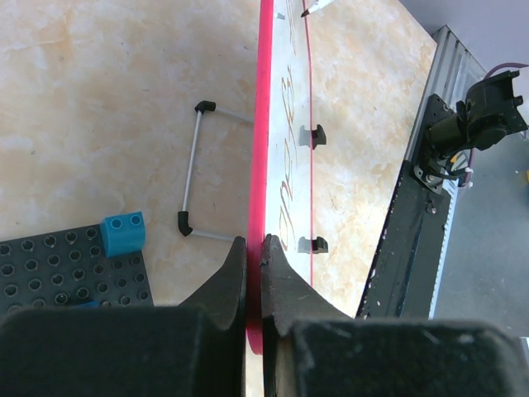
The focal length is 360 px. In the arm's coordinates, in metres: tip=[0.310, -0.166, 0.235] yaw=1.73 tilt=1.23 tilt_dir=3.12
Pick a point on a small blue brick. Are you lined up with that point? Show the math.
Small blue brick: pixel (123, 233)
Going straight down, the gripper lands at: (151, 283)
Gap right in the picture ≈ -0.035 m
Gap up in the picture ≈ 0.036 m
Picture right, in the arm's axes = (cos(yaw), sin(yaw)) = (cos(1.73), sin(1.73)) = (-0.159, 0.987)
Picture up, in the arm's axes = (-sin(yaw), cos(yaw)) = (-0.987, -0.159)
Move = gap right × picture right + gap up × picture up = -0.035 × (-0.159, 0.987) + 0.036 × (-0.987, -0.159) = (-0.030, -0.040) m
New position = tip + move = (0.310, -0.166) + (-0.030, -0.040) = (0.280, -0.206) m
Distance to move = √((-0.030)² + (-0.040)²) = 0.050 m
Lined up (within 0.02 m)? 0.050 ≥ 0.02, so no
